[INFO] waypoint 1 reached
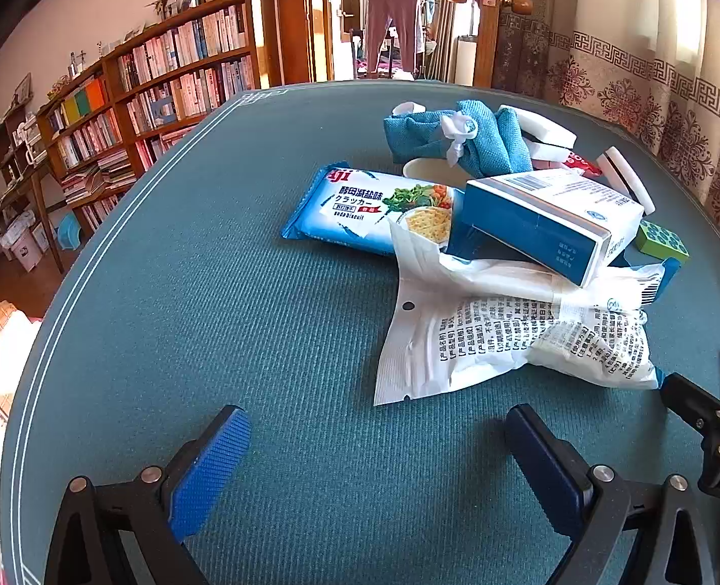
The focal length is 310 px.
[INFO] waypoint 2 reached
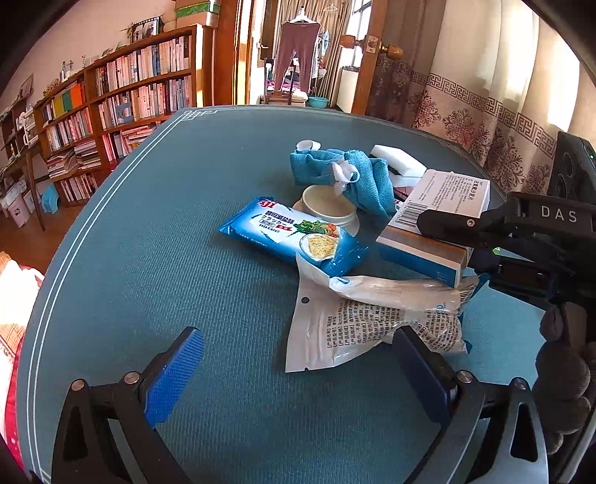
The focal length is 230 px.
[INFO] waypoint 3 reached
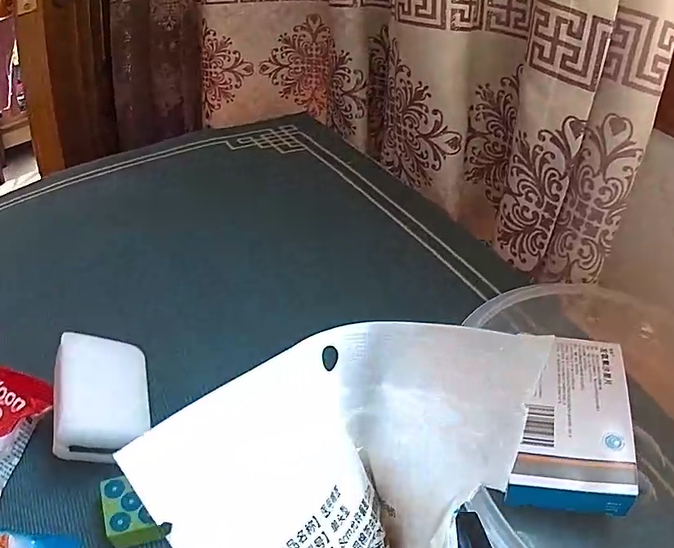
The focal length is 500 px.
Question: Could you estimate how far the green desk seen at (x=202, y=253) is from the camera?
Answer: 36.3 centimeters.

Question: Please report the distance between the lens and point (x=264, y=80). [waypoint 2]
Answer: 225.1 centimeters.

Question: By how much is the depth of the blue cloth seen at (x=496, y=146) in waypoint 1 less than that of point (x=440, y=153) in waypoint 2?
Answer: 26.4 centimeters.

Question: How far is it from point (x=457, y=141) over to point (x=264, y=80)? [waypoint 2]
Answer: 275.3 centimeters.

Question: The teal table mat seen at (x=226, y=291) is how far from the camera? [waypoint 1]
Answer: 15.9 centimeters.

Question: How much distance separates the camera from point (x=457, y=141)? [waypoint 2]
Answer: 56.0 centimeters.

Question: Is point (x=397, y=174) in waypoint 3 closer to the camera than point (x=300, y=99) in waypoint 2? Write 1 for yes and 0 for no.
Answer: 1

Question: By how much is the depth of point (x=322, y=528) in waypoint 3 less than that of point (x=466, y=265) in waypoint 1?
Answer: 2.6 centimeters.

